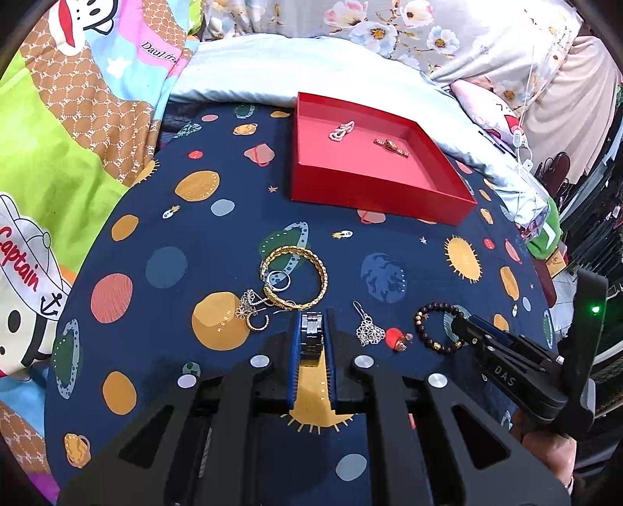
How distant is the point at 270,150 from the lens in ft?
0.991

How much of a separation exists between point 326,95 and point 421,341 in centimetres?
44.0

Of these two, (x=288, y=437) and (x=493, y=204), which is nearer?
(x=288, y=437)

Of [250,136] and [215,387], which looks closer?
[215,387]

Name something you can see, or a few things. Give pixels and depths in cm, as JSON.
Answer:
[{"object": "red tray", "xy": [374, 187], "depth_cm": 23.8}, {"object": "silver watch", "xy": [312, 338], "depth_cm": 11.0}]

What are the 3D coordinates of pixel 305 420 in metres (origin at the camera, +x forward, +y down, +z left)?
(0.140, 0.119, 0.004)

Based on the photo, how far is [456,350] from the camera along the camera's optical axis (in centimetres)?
19.3

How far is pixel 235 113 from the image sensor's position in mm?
358

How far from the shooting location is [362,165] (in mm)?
327

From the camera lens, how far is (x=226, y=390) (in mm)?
62

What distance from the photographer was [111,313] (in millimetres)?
144

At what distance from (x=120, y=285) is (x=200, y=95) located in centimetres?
36.3

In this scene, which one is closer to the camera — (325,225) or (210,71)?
(325,225)

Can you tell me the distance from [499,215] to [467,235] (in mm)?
183

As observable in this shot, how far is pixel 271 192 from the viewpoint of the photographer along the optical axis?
255 mm

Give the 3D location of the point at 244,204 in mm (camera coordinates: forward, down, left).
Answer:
(238, -50, 69)

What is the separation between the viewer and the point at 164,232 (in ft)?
0.651

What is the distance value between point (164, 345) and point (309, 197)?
0.646 feet
